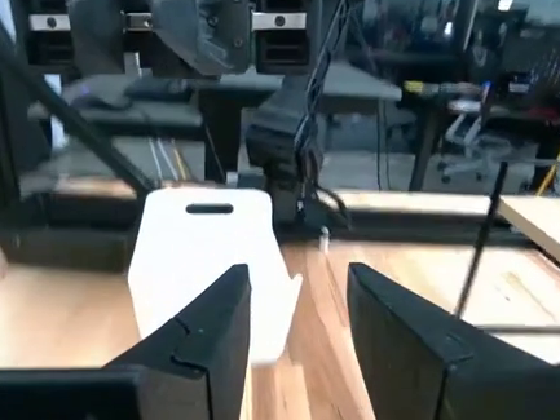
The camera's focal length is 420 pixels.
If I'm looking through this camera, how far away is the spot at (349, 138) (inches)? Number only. 137.6
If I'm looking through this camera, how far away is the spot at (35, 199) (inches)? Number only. 21.1
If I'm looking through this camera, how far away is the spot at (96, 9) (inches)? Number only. 9.1
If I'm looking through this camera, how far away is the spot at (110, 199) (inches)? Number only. 22.5
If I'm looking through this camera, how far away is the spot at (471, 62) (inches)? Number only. 129.6
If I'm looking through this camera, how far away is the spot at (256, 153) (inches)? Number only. 20.0
